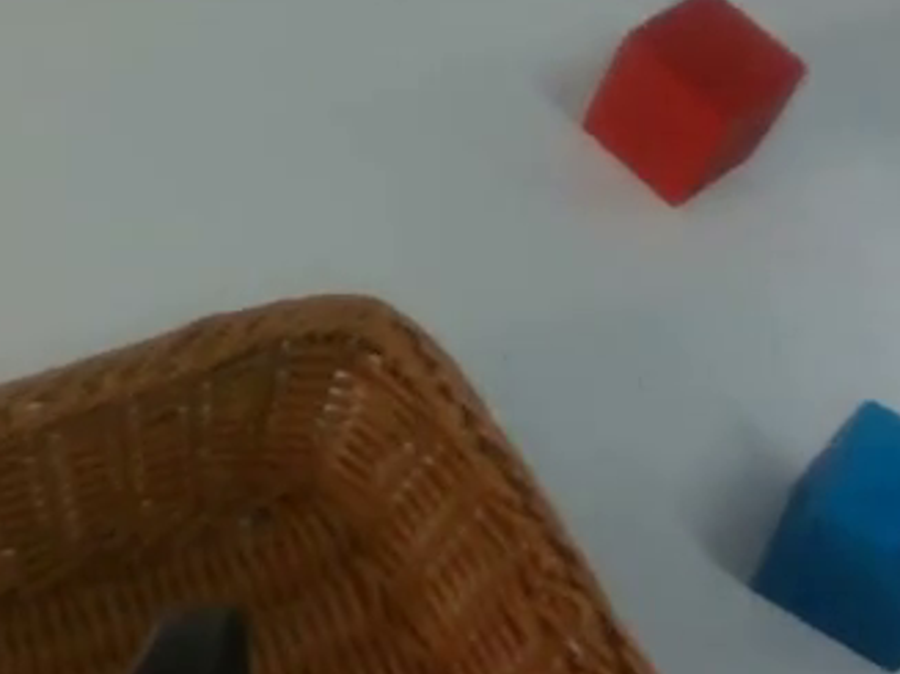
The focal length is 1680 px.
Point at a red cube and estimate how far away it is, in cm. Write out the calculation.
Location: (700, 78)
Opposite edges: (629, 167), (751, 18)
Apparent span = √((751 - 629)² + (167 - 18)²) = 193 px
Actual span ≈ 6.8 cm
Distance = focal length × actual span / apparent span = 1680 × 6.8 / 193 = 59.2 cm
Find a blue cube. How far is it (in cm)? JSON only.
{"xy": [882, 546], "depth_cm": 48.1}
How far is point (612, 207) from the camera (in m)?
0.606
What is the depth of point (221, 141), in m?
0.588
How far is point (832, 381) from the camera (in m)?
0.577
